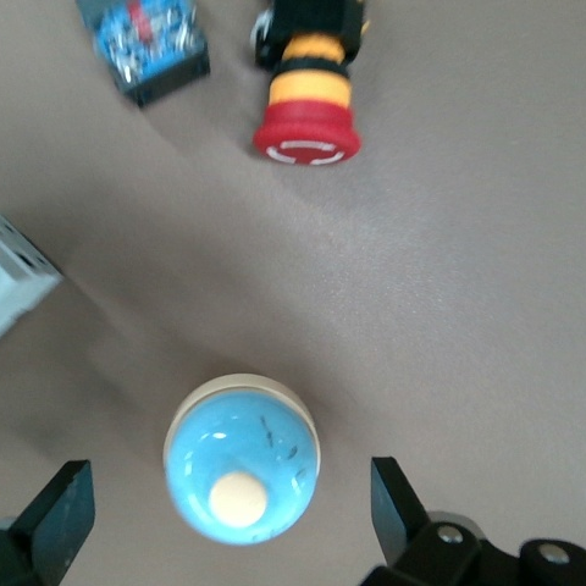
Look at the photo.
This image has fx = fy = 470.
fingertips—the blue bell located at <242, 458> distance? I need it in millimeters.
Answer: 5
